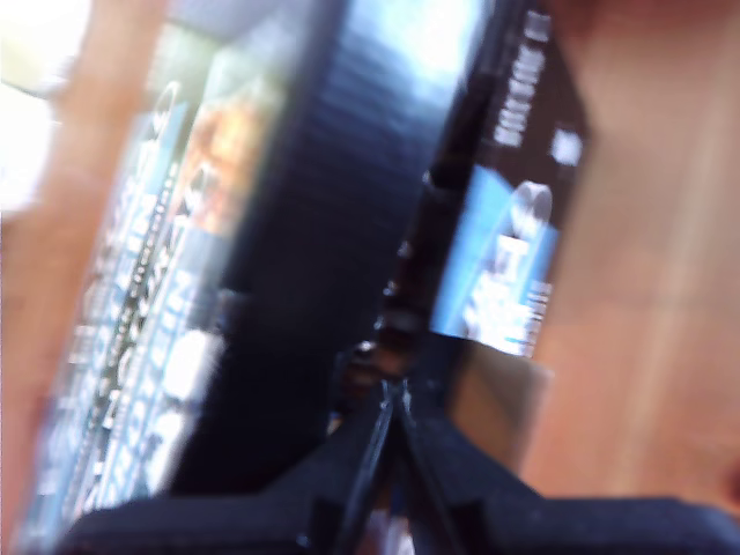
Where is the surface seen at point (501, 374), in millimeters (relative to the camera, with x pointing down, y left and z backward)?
(22, -31, -130)

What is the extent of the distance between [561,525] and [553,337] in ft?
0.496

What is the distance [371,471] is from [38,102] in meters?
0.449

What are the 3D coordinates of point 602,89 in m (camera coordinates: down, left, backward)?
(-0.074, -0.086, -0.201)

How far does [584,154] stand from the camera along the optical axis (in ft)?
0.638

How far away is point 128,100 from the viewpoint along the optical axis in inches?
14.16

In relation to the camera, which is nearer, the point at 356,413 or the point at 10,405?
the point at 356,413

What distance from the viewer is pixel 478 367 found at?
0.441 feet

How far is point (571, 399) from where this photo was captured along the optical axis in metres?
0.191

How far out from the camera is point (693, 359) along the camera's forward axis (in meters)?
0.173

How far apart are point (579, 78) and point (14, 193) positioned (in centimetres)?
40.5

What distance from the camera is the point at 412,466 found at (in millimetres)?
100

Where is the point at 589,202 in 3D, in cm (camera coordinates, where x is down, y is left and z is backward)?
(-3.0, -7.9, -19.7)

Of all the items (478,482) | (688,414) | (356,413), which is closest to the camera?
(478,482)

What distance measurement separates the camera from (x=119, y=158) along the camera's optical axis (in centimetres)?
35.6

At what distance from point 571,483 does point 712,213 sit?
105mm

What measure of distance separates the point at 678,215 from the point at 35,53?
0.440 metres

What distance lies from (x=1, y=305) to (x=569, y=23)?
438mm

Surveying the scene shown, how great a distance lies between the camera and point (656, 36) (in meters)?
0.194

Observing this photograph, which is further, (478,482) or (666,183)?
(666,183)

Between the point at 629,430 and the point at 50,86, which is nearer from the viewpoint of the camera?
the point at 629,430

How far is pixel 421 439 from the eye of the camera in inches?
3.87

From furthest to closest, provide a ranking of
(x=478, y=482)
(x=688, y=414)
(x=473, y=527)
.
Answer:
(x=688, y=414) > (x=478, y=482) > (x=473, y=527)
